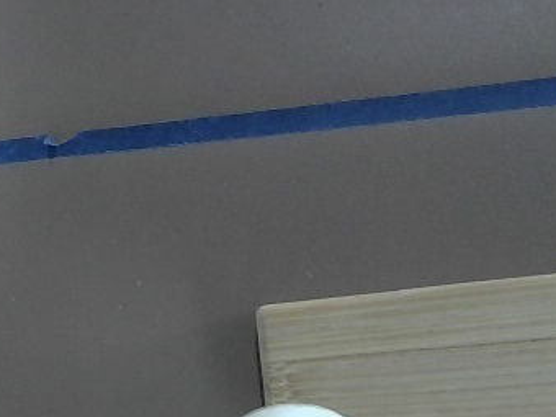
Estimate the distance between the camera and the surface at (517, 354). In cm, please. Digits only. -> 25.2
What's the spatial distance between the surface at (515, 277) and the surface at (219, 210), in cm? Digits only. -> 10.9
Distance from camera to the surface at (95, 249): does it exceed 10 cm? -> yes
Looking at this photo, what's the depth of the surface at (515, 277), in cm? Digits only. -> 27.0
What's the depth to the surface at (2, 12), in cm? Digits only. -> 31.0
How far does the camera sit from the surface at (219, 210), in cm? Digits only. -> 28.8
